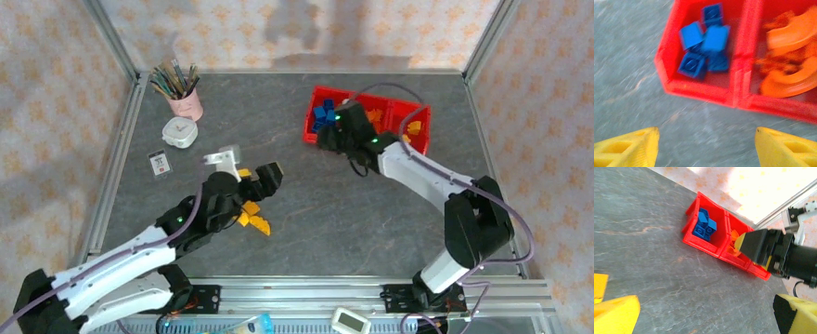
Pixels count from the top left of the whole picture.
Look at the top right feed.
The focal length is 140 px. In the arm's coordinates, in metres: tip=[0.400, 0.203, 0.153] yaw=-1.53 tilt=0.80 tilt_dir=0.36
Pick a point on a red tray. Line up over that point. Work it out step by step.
Red tray: at (698, 91)
Where the gripper would land: (733, 128)
Offset right in the picture: about -0.044 m
Offset up in the picture: about 0.054 m
Picture right, in the arm's axes = (cos(yaw), sin(yaw)) = (cos(-1.53), sin(-1.53)) = (0.041, -0.999)
Picture up, in the arm's axes = (-sin(yaw), cos(yaw)) = (0.999, 0.041)
Move = offset right * picture right + offset up * picture up = -0.044 * (0.041, -0.999) + 0.054 * (0.999, 0.041) = (0.052, 0.046) m
Goal = tip + move = (0.400, 0.203) + (0.052, 0.046) = (0.452, 0.249) m
Distance to move = sqrt(0.052^2 + 0.046^2) = 0.069 m
Lined up before the move (within 0.02 m)? 0.069 >= 0.02, so no
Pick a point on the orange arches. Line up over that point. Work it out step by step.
Orange arches: at (785, 83)
Where the gripper would land: (733, 128)
Offset right in the picture: about 0.074 m
Offset up in the picture: about 0.055 m
Picture right, in the arm's axes = (cos(yaw), sin(yaw)) = (cos(-1.53), sin(-1.53)) = (0.041, -0.999)
Picture up, in the arm's axes = (-sin(yaw), cos(yaw)) = (0.999, 0.041)
Move = offset right * picture right + offset up * picture up = 0.074 * (0.041, -0.999) + 0.055 * (0.999, 0.041) = (0.058, -0.072) m
Goal = tip + move = (0.400, 0.203) + (0.058, -0.072) = (0.458, 0.131) m
Distance to move = sqrt(0.058^2 + (-0.072)^2) = 0.092 m
Lined up before the move (within 0.02 m)? 0.092 >= 0.02, so no
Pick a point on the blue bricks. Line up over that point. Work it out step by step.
Blue bricks: at (702, 45)
Where the gripper would land: (733, 128)
Offset right in the picture: about -0.032 m
Offset up in the picture: about 0.120 m
Picture right, in the arm's axes = (cos(yaw), sin(yaw)) = (cos(-1.53), sin(-1.53)) = (0.041, -0.999)
Picture up, in the arm's axes = (-sin(yaw), cos(yaw)) = (0.999, 0.041)
Move = offset right * picture right + offset up * picture up = -0.032 * (0.041, -0.999) + 0.120 * (0.999, 0.041) = (0.119, 0.037) m
Goal = tip + move = (0.400, 0.203) + (0.119, 0.037) = (0.519, 0.240) m
Distance to move = sqrt(0.119^2 + 0.037^2) = 0.125 m
Lined up before the move (within 0.02 m)? 0.125 >= 0.02, so no
